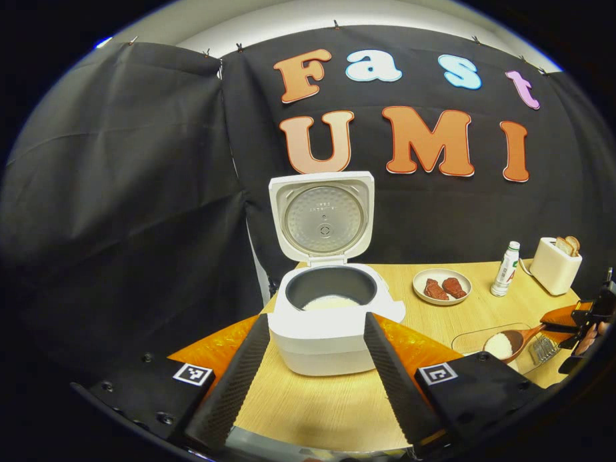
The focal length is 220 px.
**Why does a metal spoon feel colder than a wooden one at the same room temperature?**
Metal conducts heat away from your hand faster than wood does.

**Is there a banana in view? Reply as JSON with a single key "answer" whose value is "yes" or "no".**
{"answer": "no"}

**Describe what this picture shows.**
A gripper faces an open white rice cooker on a wooden table, with a plate of brown food, a bottle and other kitchen items to the right, and colourful letters on a black curtain behind.

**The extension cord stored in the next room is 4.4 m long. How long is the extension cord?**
4.4 m

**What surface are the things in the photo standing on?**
A light wooden table

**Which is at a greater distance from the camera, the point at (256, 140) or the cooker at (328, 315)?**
The point at (256, 140), by depth.

